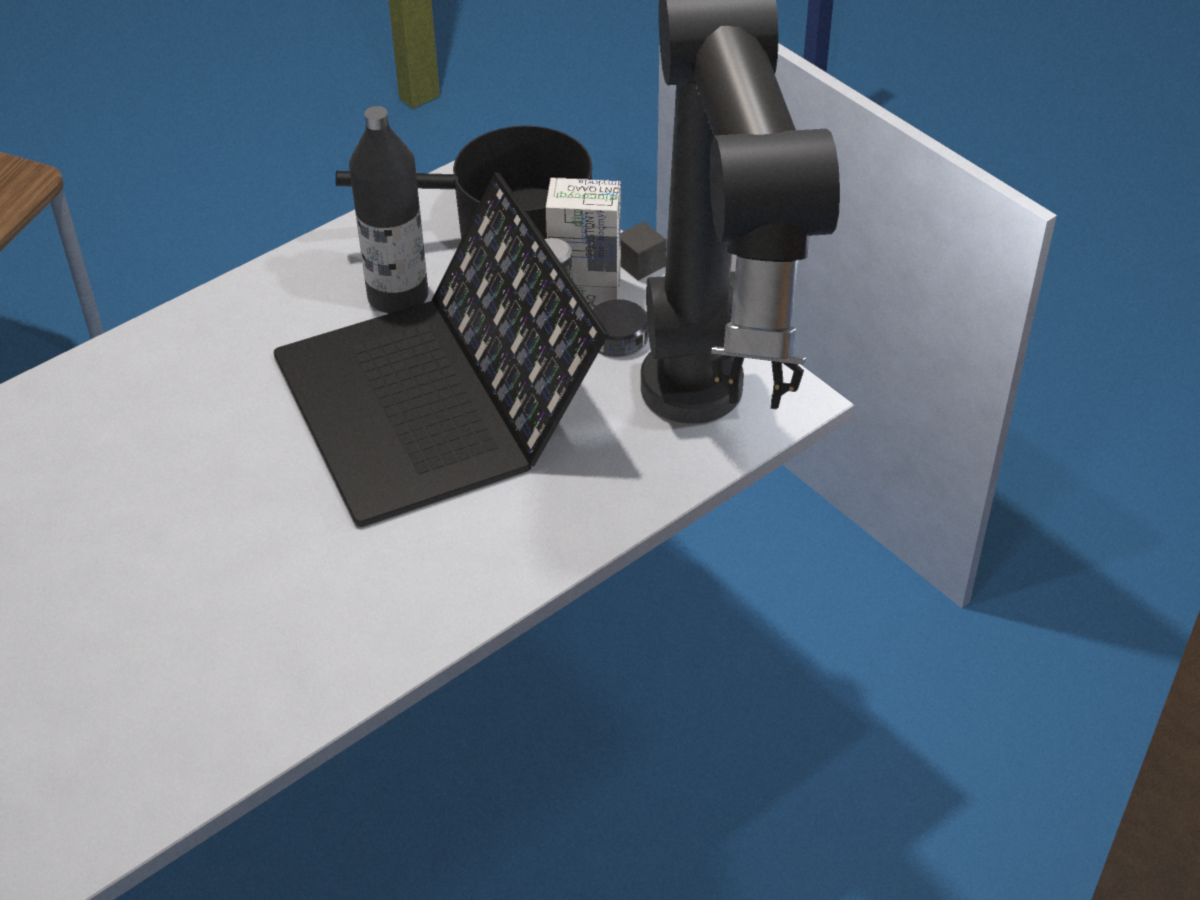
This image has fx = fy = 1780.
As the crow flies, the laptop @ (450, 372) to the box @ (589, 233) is 27 centimetres.
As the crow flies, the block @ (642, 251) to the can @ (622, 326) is 14 centimetres.
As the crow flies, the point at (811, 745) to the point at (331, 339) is 102 centimetres.
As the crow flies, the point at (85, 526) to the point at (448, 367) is 52 centimetres.
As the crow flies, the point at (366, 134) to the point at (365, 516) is 51 centimetres.
